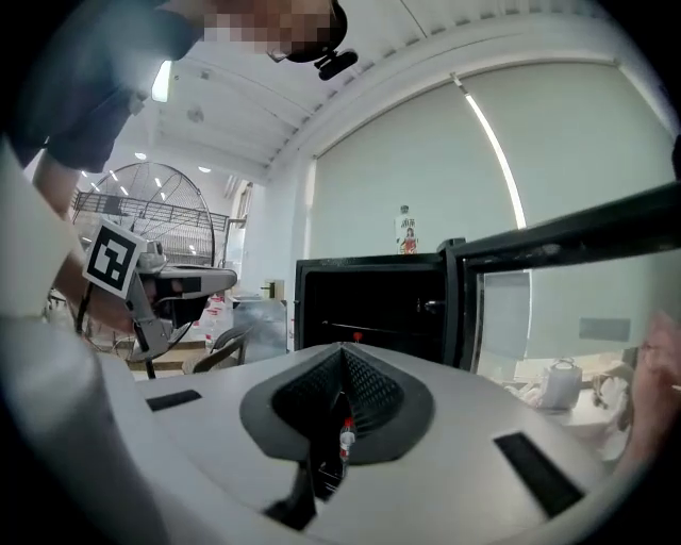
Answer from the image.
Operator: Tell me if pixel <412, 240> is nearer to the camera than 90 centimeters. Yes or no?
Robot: Yes
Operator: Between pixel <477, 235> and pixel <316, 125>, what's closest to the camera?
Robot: Pixel <477, 235>
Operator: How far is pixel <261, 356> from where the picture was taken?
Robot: About 139 centimeters
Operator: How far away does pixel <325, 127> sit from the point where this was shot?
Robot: About 172 centimeters
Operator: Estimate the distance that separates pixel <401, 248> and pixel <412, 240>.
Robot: About 5 centimeters
